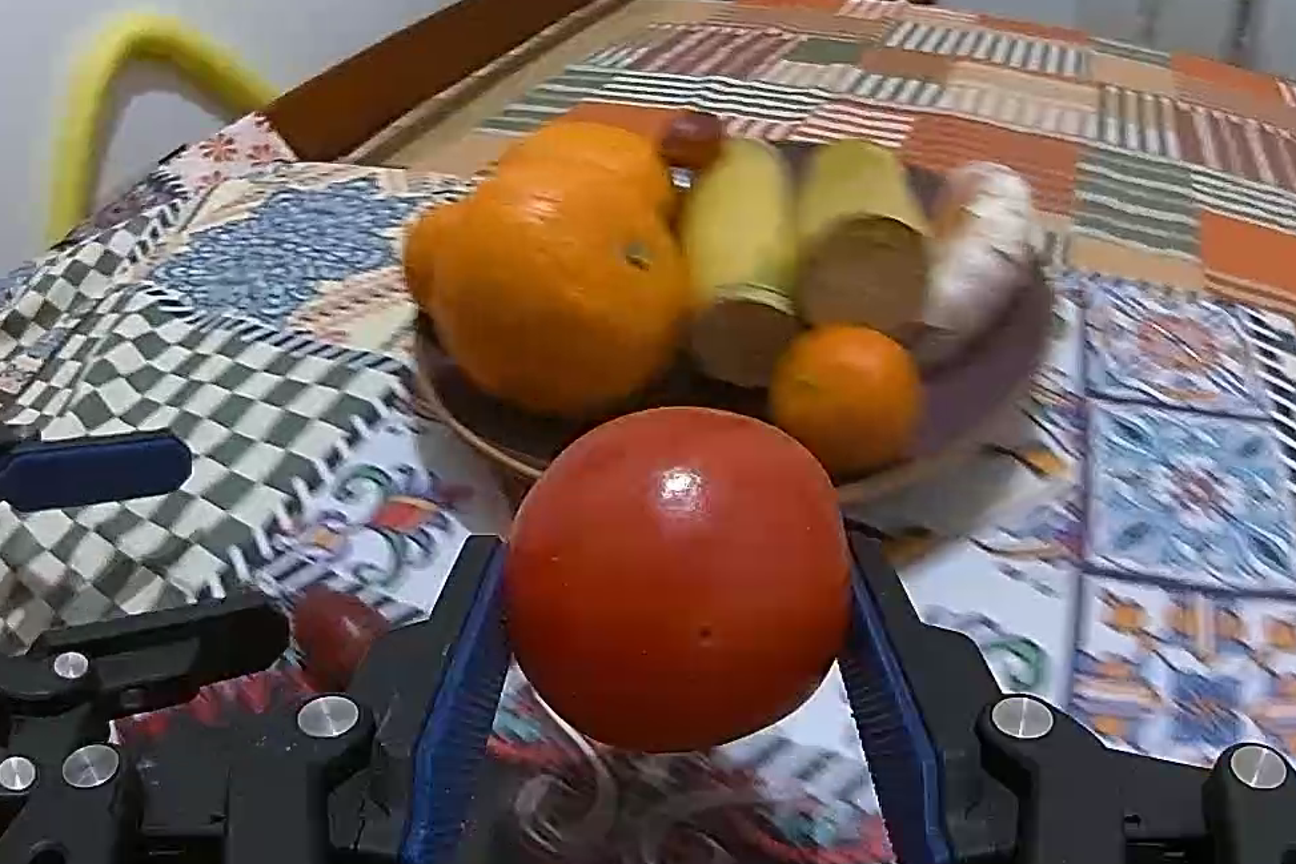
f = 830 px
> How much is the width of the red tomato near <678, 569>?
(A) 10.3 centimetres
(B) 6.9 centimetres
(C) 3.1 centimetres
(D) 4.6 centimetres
(D)
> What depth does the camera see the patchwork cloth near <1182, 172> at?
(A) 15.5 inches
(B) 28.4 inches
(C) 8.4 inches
(B)
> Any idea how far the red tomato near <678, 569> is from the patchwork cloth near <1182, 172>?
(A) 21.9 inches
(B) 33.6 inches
(B)
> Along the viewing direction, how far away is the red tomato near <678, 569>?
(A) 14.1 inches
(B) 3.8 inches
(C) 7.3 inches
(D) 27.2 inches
(B)
